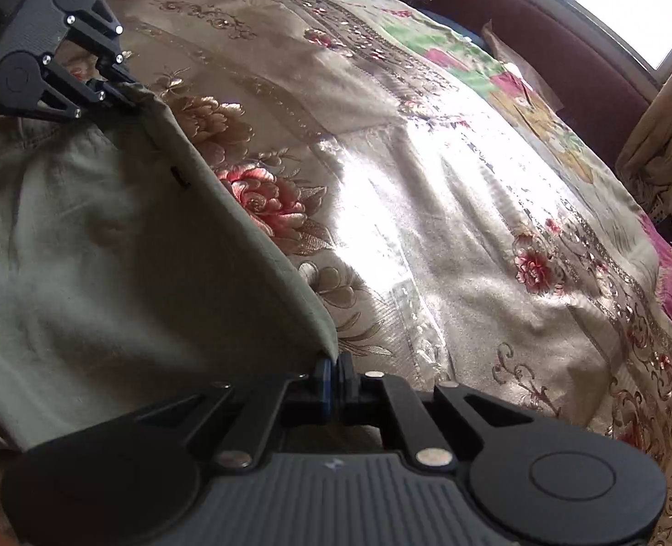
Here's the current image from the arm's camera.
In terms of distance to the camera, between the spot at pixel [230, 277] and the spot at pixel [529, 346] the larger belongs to the spot at pixel [529, 346].
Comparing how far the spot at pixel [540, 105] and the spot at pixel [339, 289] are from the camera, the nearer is the spot at pixel [339, 289].
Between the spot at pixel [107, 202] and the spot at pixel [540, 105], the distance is 88.8cm.
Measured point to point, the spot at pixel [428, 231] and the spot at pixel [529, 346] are 13.9cm apart.
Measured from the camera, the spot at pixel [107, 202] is 18.5cm away.
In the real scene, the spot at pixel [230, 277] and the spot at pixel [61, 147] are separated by 17.9cm, point to point.
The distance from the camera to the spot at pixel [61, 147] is 18.1cm.
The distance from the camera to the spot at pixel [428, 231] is 28.8cm.
